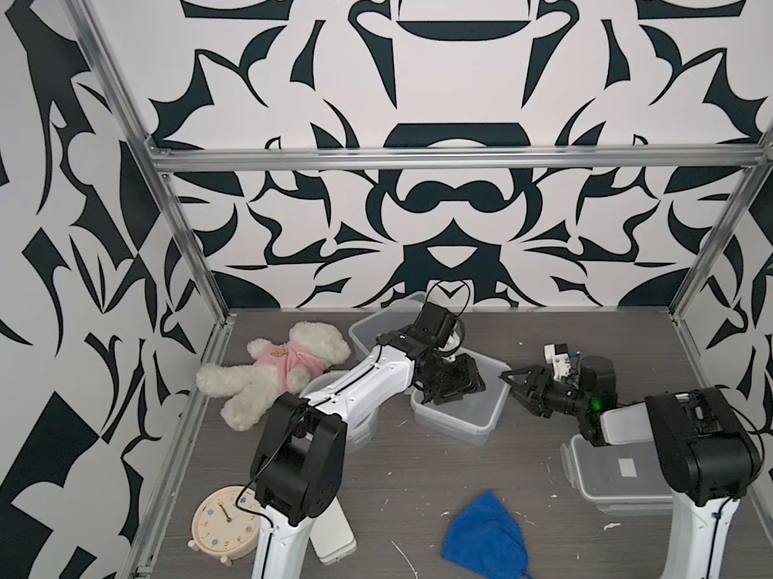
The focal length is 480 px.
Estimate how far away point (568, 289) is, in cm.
124.2
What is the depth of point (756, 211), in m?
1.012
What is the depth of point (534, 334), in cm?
126.4
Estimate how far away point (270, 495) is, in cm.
57.2
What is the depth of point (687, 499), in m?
0.585
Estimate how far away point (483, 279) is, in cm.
121.4
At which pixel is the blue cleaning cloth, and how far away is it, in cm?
(483, 539), 83.2 cm
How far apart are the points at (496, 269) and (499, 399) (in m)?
0.366
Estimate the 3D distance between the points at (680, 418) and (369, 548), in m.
0.557
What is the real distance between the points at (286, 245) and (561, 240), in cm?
64.0
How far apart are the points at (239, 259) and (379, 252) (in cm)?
33.9
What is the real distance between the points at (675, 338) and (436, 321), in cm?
71.4
